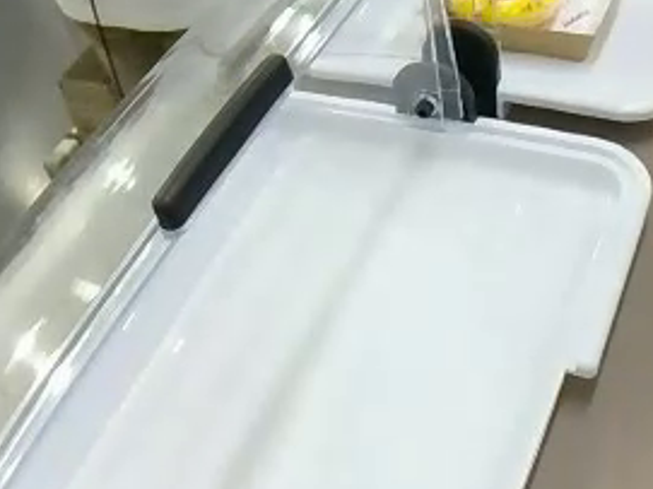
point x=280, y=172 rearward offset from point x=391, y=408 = 155mm
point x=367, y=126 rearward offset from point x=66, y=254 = 261mm
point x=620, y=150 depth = 575mm
